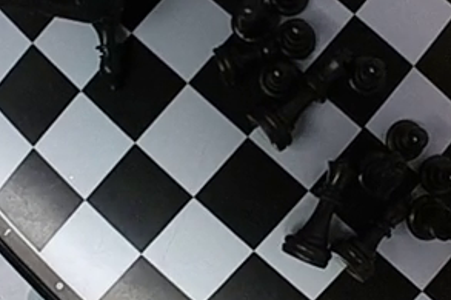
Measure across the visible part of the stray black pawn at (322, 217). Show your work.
Actual size: about 3.8 cm
Edges: (302, 258), (349, 165)
Apparent size = sqrt((349 - 302)^2 + (258 - 165)^2) = 104 px
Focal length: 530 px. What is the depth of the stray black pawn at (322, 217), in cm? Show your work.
Distance = focal length * actual size / apparent size = 530 * 3.8 / 104 = 19.4 cm
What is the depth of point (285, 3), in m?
0.201
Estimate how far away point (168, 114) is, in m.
0.206
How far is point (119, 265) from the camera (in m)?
0.202
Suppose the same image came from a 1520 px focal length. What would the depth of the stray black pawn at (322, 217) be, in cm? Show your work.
Distance = focal length * actual size / apparent size = 1520 * 3.8 / 104 = 55.5 cm
